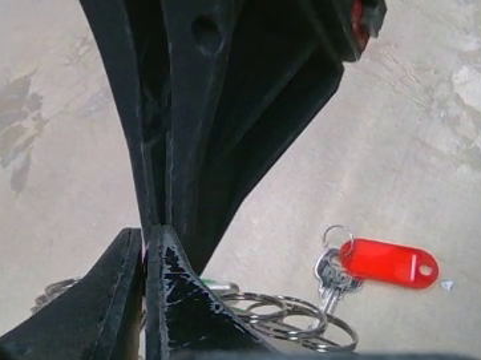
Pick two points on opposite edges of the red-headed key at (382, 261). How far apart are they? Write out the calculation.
True size ≈ 4.9 cm
Endpoints: (338, 253), (437, 273)
Apparent size = √((437 − 338)² + (273 − 253)²) = 101 px
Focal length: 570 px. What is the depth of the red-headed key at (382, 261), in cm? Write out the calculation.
Distance from the camera = focal length × true size / apparent size = 570 × 4.9 / 101 = 27.7 cm
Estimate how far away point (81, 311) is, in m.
0.088
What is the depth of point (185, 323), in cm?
8.3
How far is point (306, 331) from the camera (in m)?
0.287
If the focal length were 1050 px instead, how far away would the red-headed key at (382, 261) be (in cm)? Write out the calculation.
Distance from the camera = focal length × true size / apparent size = 1050 × 4.9 / 101 = 50.9 cm
